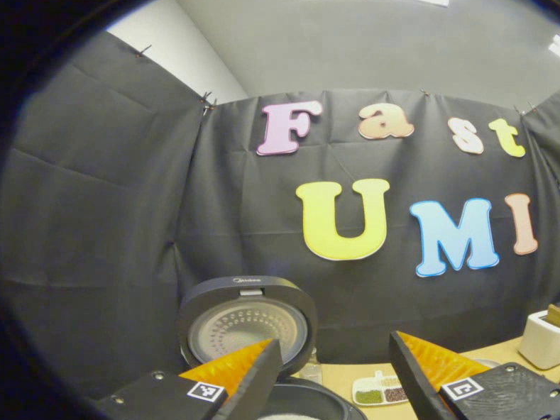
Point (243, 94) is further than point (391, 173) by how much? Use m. around 1.621 metres
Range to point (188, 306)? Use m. around 0.277 metres
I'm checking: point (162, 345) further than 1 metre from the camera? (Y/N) N
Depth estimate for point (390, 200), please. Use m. around 0.785 metres
